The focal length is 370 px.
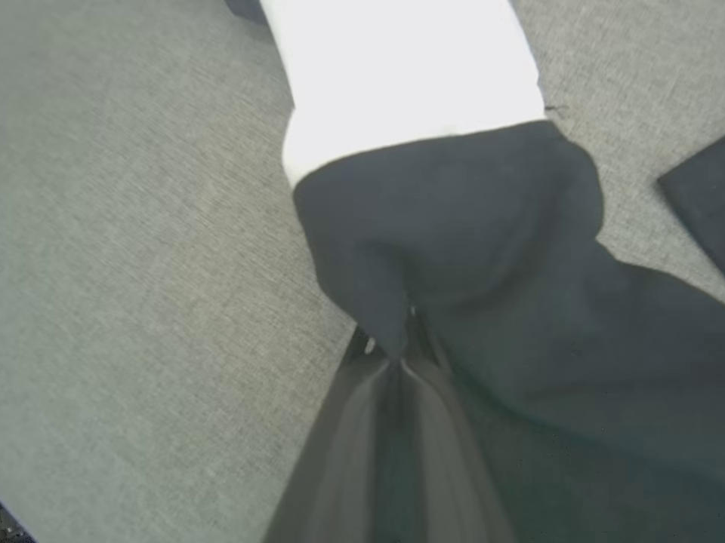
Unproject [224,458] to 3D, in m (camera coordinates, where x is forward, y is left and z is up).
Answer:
(0.131, 0.047, -0.065)

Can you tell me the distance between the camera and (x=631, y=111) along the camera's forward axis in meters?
0.125

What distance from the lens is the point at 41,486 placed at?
151 mm

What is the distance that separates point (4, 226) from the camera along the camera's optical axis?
16.5cm

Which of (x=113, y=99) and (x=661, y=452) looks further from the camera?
(x=113, y=99)

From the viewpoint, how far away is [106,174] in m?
0.156

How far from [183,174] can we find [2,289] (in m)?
0.098

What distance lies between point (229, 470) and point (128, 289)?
78mm

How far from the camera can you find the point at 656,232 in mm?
115

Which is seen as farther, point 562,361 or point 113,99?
point 113,99

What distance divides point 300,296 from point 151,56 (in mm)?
129

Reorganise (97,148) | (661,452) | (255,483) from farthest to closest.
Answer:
(97,148), (255,483), (661,452)

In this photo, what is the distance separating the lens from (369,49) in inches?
4.70

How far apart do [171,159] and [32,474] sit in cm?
14.1

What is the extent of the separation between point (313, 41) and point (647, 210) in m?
0.122

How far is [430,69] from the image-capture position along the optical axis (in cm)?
12.1

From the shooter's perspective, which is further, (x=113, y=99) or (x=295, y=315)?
(x=113, y=99)

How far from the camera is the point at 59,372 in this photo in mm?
150

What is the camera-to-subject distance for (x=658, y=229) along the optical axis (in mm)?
115

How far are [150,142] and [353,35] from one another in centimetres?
9.4

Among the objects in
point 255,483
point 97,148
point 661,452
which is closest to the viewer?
point 661,452

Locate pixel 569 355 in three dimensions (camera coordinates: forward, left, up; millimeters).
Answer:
(113, -65, -26)

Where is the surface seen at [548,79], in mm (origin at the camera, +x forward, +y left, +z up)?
(132, -69, 71)
